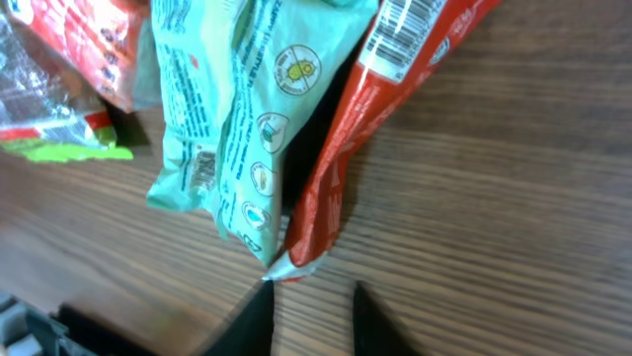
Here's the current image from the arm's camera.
(1) Out of the point at <290, 183> and the point at <629, 90>, which one is the farther away?
Solution: The point at <290, 183>
(2) What distance separates the point at <218, 53> from the camera?
Solution: Roughly 4in
(3) Could you tell me how far apart the point at <290, 183> and the point at <126, 81> really are?
Solution: Roughly 3in
(4) Depth estimate for the point at <130, 107>, please.
Solution: Roughly 5in
(5) Tell me the distance between the point at <218, 53> and the point at <130, 107>.
Solution: Roughly 3in
